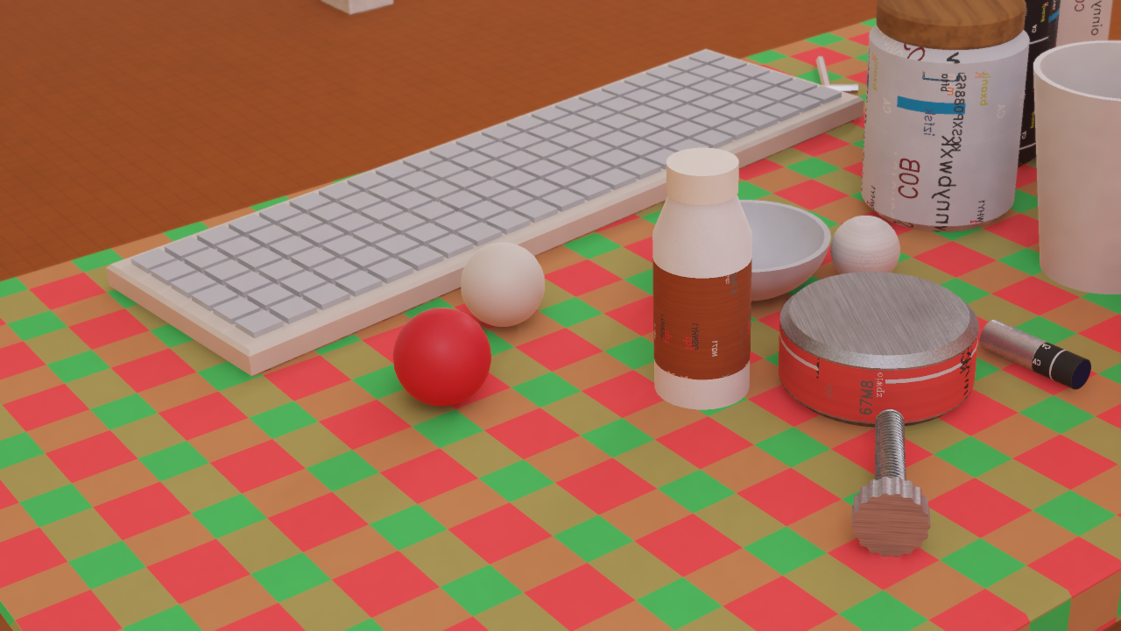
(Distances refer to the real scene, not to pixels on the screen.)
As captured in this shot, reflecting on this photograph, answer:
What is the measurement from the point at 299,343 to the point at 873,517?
11.41 inches

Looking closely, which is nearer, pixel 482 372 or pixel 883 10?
pixel 482 372

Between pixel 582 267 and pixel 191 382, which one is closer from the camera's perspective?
pixel 191 382

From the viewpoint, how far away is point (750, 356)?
2.486 feet

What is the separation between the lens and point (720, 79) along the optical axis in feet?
3.474

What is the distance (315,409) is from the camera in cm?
76.2

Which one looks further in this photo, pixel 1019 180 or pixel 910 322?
pixel 1019 180

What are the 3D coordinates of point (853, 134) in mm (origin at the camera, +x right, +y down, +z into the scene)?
(172, -106, 1018)

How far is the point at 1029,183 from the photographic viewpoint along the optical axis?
0.948 meters

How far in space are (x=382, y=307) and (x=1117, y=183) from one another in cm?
34.7

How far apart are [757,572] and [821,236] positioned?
24.6 centimetres

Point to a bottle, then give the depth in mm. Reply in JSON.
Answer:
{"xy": [701, 283], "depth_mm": 722}

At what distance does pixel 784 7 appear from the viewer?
319.1cm

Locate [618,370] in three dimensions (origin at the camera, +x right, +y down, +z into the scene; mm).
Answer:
(26, 25, 784)

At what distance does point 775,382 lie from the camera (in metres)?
0.769

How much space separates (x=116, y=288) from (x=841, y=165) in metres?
0.403

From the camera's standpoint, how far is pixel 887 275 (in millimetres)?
780

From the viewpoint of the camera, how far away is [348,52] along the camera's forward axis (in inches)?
120.47

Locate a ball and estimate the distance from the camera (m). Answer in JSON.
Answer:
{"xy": [441, 357], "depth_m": 0.735}
